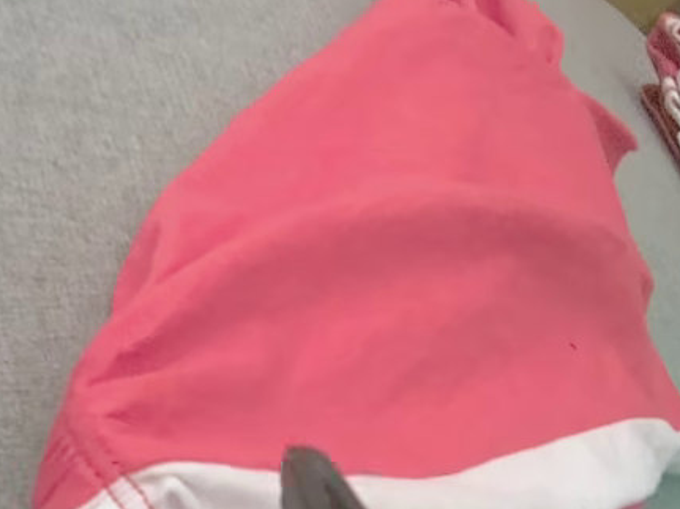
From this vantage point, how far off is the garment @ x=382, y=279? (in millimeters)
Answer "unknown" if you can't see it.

200 mm

